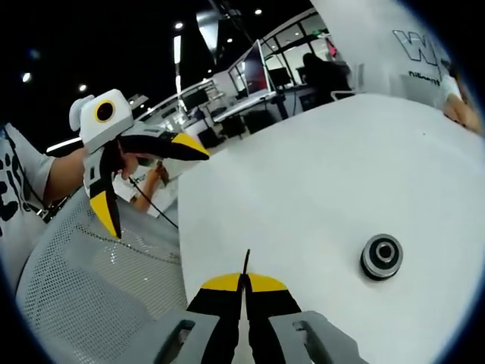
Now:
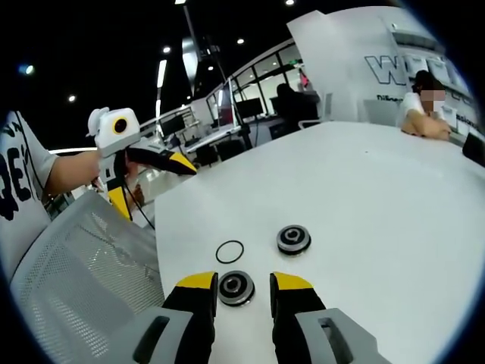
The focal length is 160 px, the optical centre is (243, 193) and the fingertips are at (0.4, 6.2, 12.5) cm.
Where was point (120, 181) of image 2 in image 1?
[105, 183]
